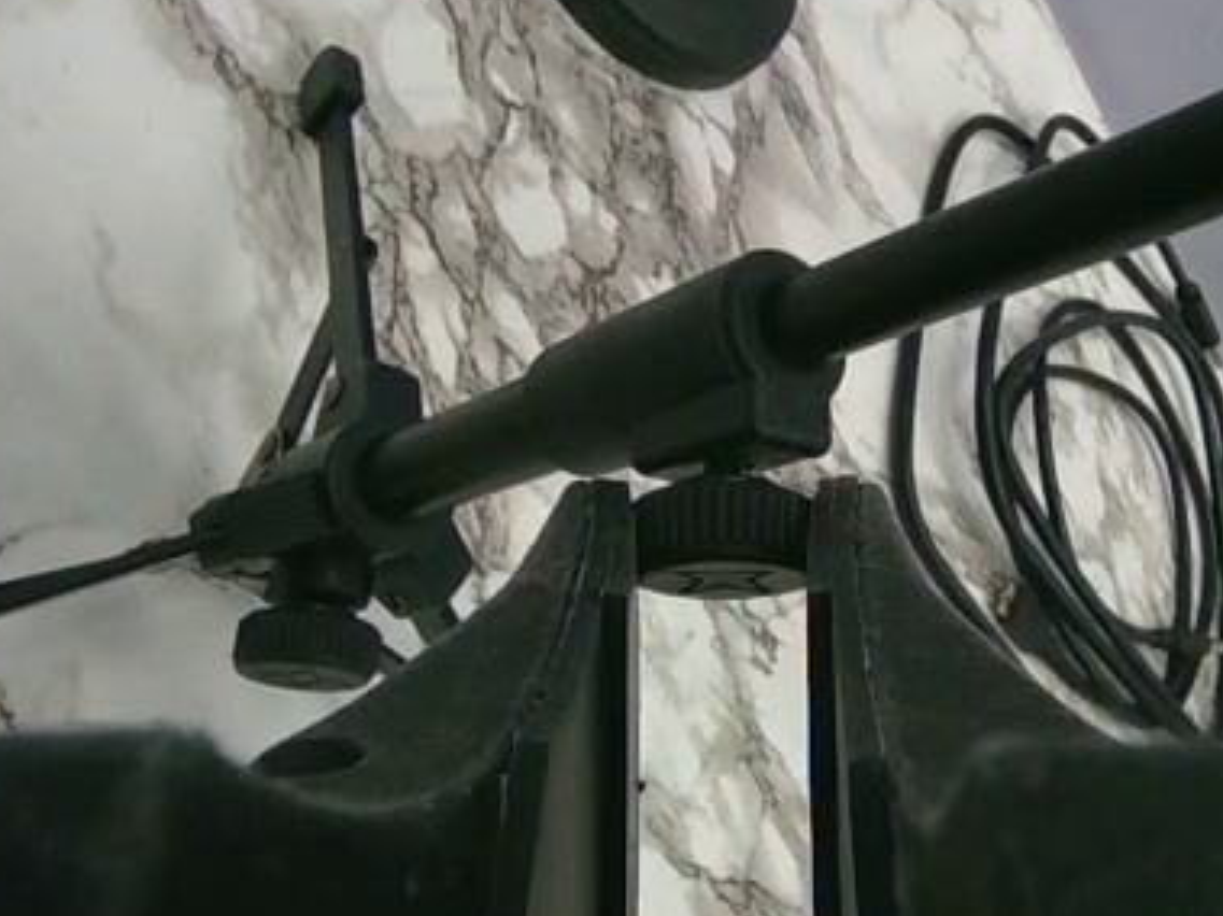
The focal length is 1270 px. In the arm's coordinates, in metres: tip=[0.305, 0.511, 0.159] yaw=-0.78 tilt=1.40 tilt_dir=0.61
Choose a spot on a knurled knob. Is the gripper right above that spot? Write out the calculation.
Knurled knob: at (724, 537)
Where the gripper would land: (220, 683)
Gap right in the image ≈ -0.012 m (as if seen from straight overhead; perspective puts the point's pixel right of the landing spot)
Gap up in the image ≈ -0.008 m (as if seen from straight overhead; perspective puts the point's pixel above the landing spot)
Image right, in the arm's axes = (cos(yaw), sin(yaw)) = (cos(-0.78), sin(-0.78)) = (0.711, -0.703)
Image up, in the arm's axes = (-sin(yaw), cos(yaw)) = (0.703, 0.711)
Move = gap right · image right + gap up · image up = -0.012 · (0.711, -0.703) + (-0.008) · (0.703, 0.711) = (-0.014, 0.003) m
New position = tip + move = (0.305, 0.511) + (-0.014, 0.003) = (0.291, 0.514) m
Length of the move = √((-0.014)² + 0.003²) = 0.014 m
Lined up (within 0.02 m)? 0.014 < 0.02, so yes
